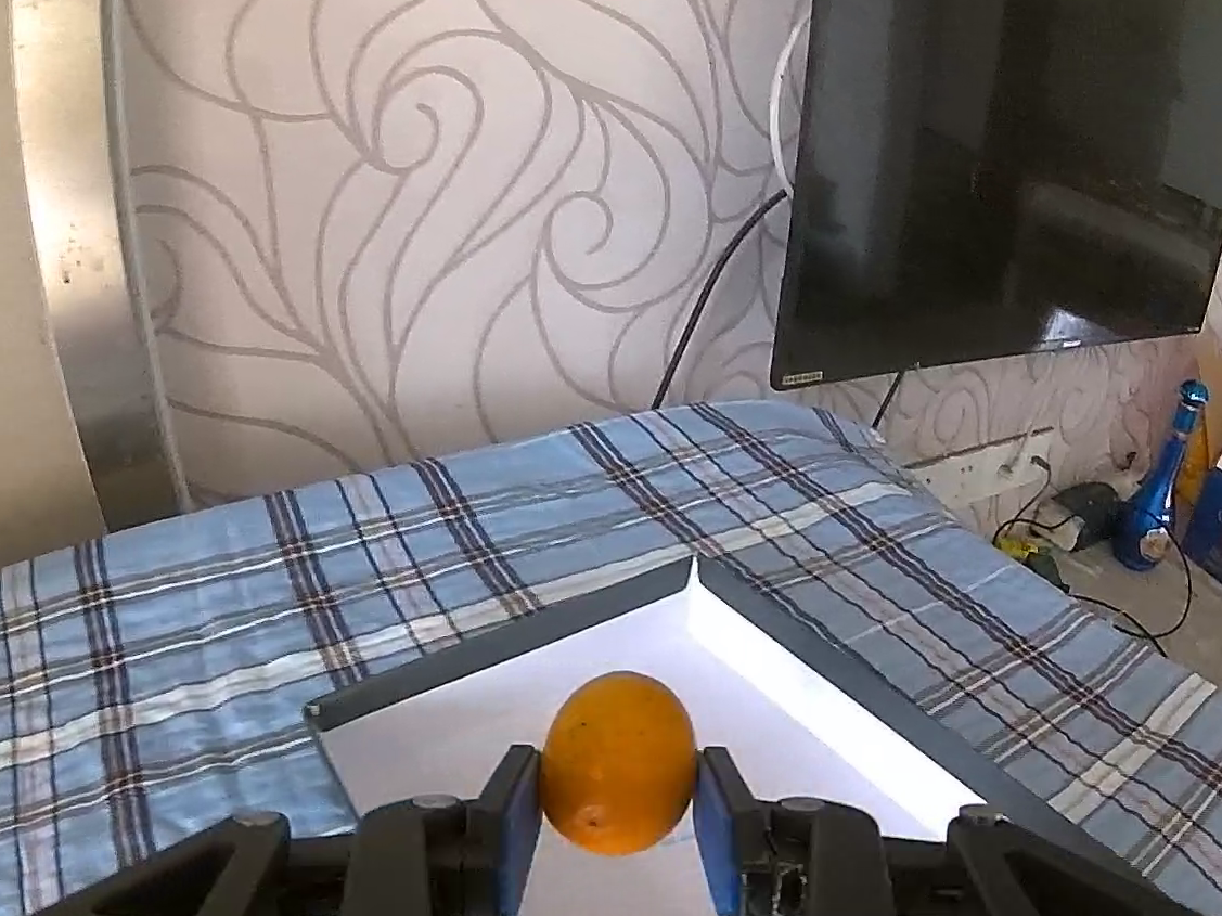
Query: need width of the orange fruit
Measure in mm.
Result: 27
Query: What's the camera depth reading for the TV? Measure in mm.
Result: 575
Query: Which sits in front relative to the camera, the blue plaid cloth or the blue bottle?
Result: blue plaid cloth
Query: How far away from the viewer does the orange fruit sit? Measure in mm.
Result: 136
